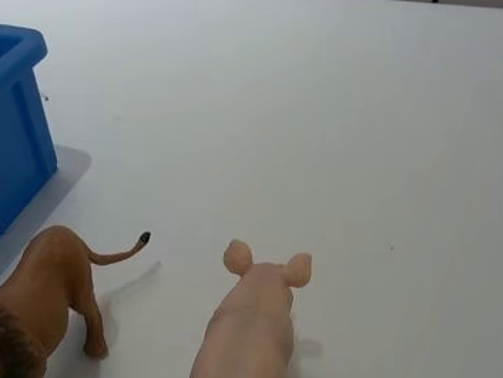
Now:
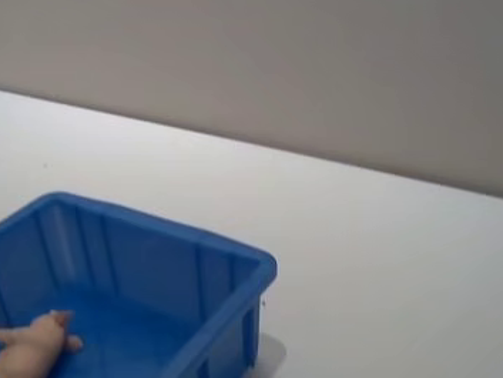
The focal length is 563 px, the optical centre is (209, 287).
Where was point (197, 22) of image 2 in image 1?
out of view
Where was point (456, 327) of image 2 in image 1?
[276, 112]
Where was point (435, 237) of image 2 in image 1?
[256, 36]
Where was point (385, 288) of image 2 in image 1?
[202, 88]
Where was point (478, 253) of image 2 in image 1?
[300, 44]
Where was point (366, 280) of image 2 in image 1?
[183, 83]
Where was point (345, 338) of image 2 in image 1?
[157, 138]
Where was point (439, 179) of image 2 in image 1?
out of view
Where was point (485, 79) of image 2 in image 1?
out of view
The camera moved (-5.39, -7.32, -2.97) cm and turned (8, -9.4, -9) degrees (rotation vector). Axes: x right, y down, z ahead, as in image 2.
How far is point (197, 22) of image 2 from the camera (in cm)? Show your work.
Same point in image 1: out of view, so can't triangulate
Depth by eye ~ 55.8 cm
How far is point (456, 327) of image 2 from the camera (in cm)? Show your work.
Same point in image 1: (276, 112)
Lens distortion: small
Corrected for the turn = (276, 112) rotated by (-8, 9.4, 9) degrees = (389, 210)
Disparity in y = 210 - 327 = -117 px
Pixels from centre = 210 - 287 = -77 px
Depth = (focal length * move down - pixels from centre * move ahead) / disparity = (563 * (-7.32) - (-77) * (-2.97)) / (-117) = (-4121.16 - 228.69) / (-117) = -4349.85 / (-117) = 37.2 cm
